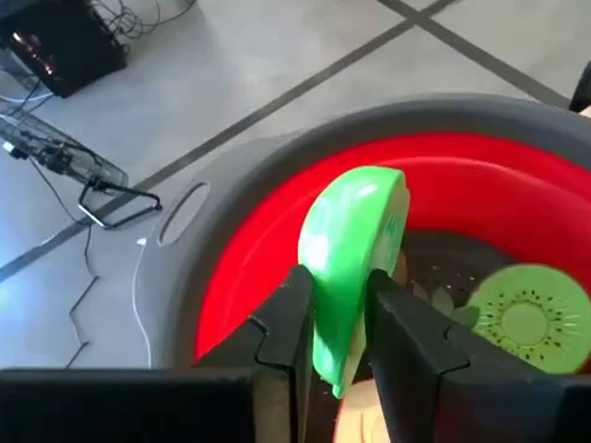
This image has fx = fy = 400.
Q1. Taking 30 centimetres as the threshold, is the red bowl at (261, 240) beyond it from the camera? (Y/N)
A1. N

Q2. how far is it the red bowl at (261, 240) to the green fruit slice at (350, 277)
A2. 9.7 centimetres

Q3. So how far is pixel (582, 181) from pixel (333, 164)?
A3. 10.3 centimetres

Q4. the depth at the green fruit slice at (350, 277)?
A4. 9.7 centimetres

